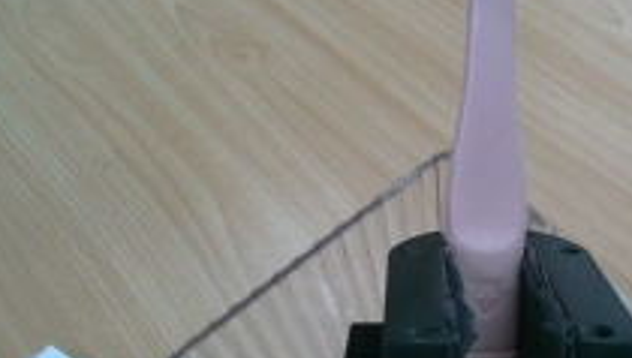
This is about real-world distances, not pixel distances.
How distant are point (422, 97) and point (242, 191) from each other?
0.10 metres

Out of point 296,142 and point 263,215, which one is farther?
point 296,142

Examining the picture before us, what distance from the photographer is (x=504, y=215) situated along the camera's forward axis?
3.52 inches

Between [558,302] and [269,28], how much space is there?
32.0 centimetres

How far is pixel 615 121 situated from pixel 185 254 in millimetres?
208

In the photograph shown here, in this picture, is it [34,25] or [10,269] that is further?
[34,25]

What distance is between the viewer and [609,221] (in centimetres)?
26.8

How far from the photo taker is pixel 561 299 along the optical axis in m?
0.08

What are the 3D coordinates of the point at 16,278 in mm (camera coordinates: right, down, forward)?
(-128, 44, 305)

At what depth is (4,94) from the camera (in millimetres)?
379

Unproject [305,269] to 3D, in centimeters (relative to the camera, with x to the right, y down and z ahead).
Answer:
(-0.4, 3.9, 28.1)

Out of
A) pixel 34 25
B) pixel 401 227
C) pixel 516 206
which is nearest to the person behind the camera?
pixel 516 206

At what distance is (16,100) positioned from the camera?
0.38 metres

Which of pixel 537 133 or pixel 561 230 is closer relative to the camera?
pixel 561 230

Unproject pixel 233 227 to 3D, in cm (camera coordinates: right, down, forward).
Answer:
(-3.5, 2.2, 30.1)

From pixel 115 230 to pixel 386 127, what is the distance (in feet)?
0.43

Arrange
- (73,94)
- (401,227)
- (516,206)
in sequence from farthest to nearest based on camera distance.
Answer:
(73,94) → (401,227) → (516,206)

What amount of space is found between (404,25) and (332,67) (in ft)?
0.16

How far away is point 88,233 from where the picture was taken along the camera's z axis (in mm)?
313

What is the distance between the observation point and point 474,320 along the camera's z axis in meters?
0.09

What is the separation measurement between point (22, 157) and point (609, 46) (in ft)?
0.98

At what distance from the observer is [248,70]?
361 mm

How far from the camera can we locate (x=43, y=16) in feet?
1.36
